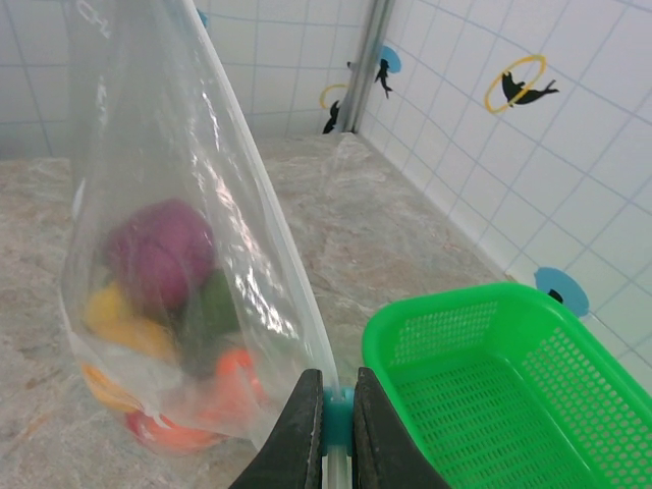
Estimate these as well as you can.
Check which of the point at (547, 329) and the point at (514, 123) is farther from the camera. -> The point at (514, 123)
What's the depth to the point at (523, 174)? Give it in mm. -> ~605 millimetres
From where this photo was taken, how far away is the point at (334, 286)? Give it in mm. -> ~544 millimetres
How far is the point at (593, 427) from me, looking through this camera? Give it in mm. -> ~415 millimetres
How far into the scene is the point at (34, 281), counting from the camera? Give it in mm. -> ~451 millimetres
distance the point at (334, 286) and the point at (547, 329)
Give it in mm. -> ~264 millimetres
